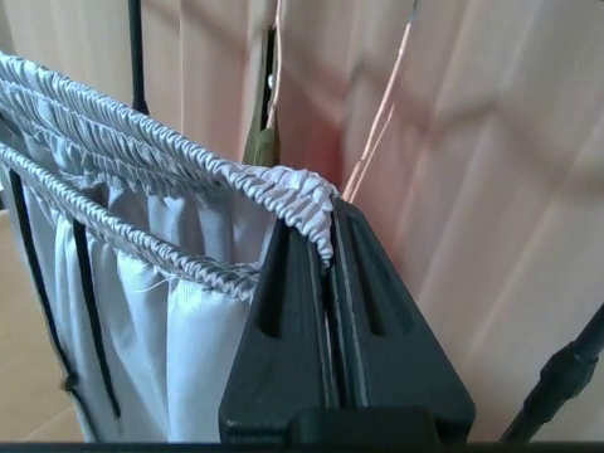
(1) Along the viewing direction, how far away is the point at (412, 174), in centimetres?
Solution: Around 61.5 centimetres.
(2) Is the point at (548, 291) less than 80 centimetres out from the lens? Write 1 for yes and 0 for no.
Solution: 1
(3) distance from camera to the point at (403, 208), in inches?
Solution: Around 25.6 inches.
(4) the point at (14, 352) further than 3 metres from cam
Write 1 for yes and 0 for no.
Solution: 0
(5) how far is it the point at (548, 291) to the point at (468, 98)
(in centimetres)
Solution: Around 28.9 centimetres.
